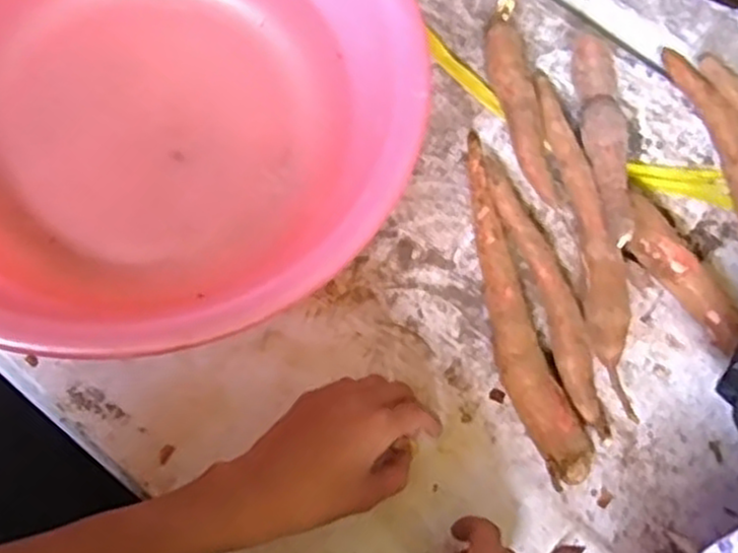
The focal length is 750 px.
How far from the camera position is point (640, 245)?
0.604m

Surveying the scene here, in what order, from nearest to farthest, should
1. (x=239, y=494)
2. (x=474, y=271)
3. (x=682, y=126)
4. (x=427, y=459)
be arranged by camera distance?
1. (x=239, y=494)
2. (x=427, y=459)
3. (x=474, y=271)
4. (x=682, y=126)

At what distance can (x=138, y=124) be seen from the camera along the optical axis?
584 millimetres

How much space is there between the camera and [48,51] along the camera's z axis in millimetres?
584

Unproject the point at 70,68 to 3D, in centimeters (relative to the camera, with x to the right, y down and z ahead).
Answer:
(-24.0, -16.8, 58.4)

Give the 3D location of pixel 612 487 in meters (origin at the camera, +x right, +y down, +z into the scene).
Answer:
(0.175, 0.153, 0.569)

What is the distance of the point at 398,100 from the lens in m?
0.524

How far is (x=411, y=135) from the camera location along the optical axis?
51.0 centimetres

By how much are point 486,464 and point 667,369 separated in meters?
0.164

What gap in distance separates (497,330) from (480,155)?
6.00 inches

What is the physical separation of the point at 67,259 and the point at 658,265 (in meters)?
0.454

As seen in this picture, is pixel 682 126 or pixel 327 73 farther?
pixel 682 126

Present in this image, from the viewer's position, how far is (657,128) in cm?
67.2

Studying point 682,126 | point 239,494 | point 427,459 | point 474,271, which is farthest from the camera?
point 682,126

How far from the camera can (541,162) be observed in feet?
2.036

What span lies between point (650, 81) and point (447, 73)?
0.179 meters

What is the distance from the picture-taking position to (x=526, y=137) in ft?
2.073

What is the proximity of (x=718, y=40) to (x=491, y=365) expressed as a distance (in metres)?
0.369

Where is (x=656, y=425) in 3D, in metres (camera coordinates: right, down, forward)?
(0.213, 0.111, 0.588)

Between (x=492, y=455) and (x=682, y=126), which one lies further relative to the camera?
(x=682, y=126)

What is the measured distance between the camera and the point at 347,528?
535mm

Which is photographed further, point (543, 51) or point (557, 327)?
point (543, 51)

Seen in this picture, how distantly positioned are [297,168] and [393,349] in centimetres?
15.9
